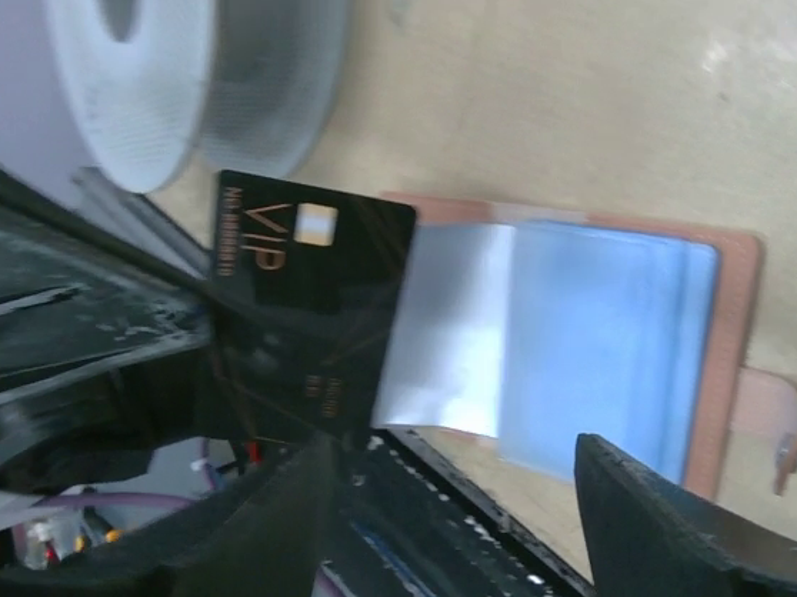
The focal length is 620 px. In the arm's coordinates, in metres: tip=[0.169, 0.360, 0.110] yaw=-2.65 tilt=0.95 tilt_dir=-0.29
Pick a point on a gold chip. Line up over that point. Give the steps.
Gold chip: at (314, 224)
Where the gripper would land: (638, 384)
Offset right in the image: about -0.053 m
Offset up in the image: about 0.053 m
Image right, in the arm's axes = (cos(yaw), sin(yaw)) = (cos(-2.65), sin(-2.65)) = (-0.882, -0.472)
Image up, in the arm's axes = (-sin(yaw), cos(yaw)) = (0.472, -0.882)
Move = offset right * image right + offset up * image up = -0.053 * (-0.882, -0.472) + 0.053 * (0.472, -0.882) = (0.072, -0.022) m
Goal = tip + move = (0.169, 0.360) + (0.072, -0.022) = (0.241, 0.338) m
Distance to move = sqrt(0.072^2 + (-0.022)^2) = 0.075 m
Lined up to begin with (within 0.02 m)? 0.075 >= 0.02, so no
